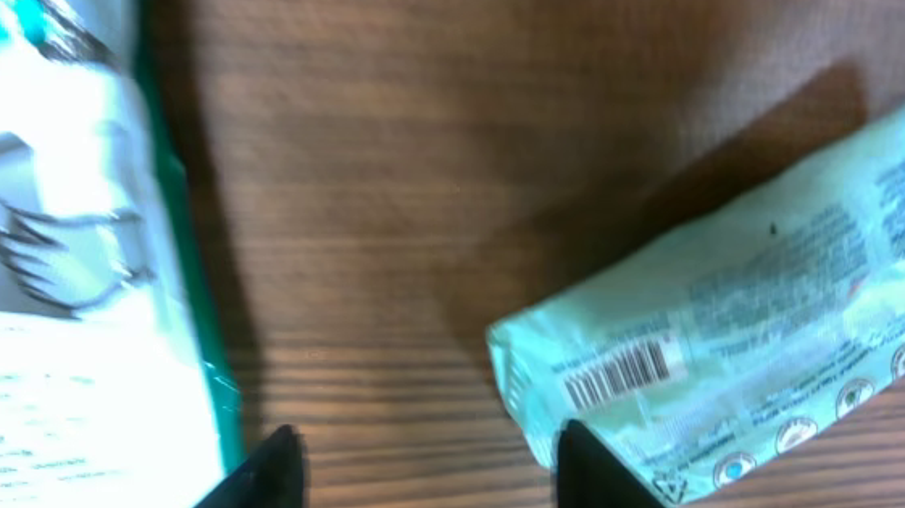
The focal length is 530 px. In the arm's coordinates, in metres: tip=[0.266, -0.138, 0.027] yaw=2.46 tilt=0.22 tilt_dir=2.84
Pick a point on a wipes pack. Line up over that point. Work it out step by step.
Wipes pack: at (78, 444)
Going straight down, the gripper lands at: (395, 342)
Error right in the picture: about -0.071 m
Error up in the picture: about -0.011 m
Picture right, in the arm's axes = (cos(yaw), sin(yaw)) = (cos(2.46), sin(2.46)) = (-0.777, 0.630)
Picture up, in the arm's axes = (-sin(yaw), cos(yaw)) = (-0.630, -0.777)
Move = error right * picture right + error up * picture up = -0.071 * (-0.777, 0.630) + (-0.011) * (-0.630, -0.777) = (0.062, -0.036) m
Goal = tip + move = (0.266, -0.138) + (0.062, -0.036) = (0.328, -0.174) m
Length of the move = sqrt(0.062^2 + (-0.036)^2) = 0.072 m
Lined up already (within 0.02 m)? 0.072 >= 0.02, so no
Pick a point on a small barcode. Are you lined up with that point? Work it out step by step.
Small barcode: at (633, 368)
Going straight down, the gripper lands at: (395, 342)
Error right in the picture: about 0.055 m
Error up in the picture: about -0.002 m
Picture right, in the arm's axes = (cos(yaw), sin(yaw)) = (cos(2.46), sin(2.46)) = (-0.777, 0.630)
Picture up, in the arm's axes = (-sin(yaw), cos(yaw)) = (-0.630, -0.777)
Move = error right * picture right + error up * picture up = 0.055 * (-0.777, 0.630) + (-0.002) * (-0.630, -0.777) = (-0.041, 0.036) m
Goal = tip + move = (0.266, -0.138) + (-0.041, 0.036) = (0.225, -0.102) m
Length of the move = sqrt((-0.041)^2 + 0.036^2) = 0.055 m
Lined up (within 0.02 m)? 0.055 >= 0.02, so no
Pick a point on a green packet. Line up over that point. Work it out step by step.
Green packet: at (723, 344)
Going straight down, the gripper lands at: (395, 342)
Error right in the picture: about 0.076 m
Error up in the picture: about 0.003 m
Picture right, in the arm's axes = (cos(yaw), sin(yaw)) = (cos(2.46), sin(2.46)) = (-0.777, 0.630)
Picture up, in the arm's axes = (-sin(yaw), cos(yaw)) = (-0.630, -0.777)
Move = error right * picture right + error up * picture up = 0.076 * (-0.777, 0.630) + 0.003 * (-0.630, -0.777) = (-0.061, 0.046) m
Goal = tip + move = (0.266, -0.138) + (-0.061, 0.046) = (0.205, -0.092) m
Length of the move = sqrt((-0.061)^2 + 0.046^2) = 0.076 m
Lined up already (within 0.02 m)? 0.076 >= 0.02, so no
